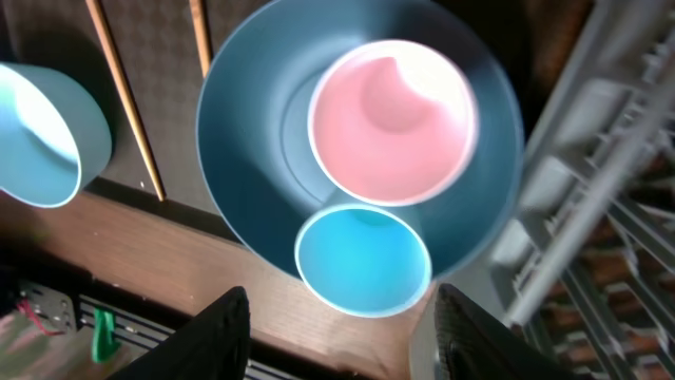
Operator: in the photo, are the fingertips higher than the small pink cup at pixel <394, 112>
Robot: no
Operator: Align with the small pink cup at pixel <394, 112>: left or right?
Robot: right
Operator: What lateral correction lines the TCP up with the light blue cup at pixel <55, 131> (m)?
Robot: left by 0.256 m
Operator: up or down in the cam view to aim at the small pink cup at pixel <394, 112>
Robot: up
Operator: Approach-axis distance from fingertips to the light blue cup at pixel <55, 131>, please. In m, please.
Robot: 0.229 m
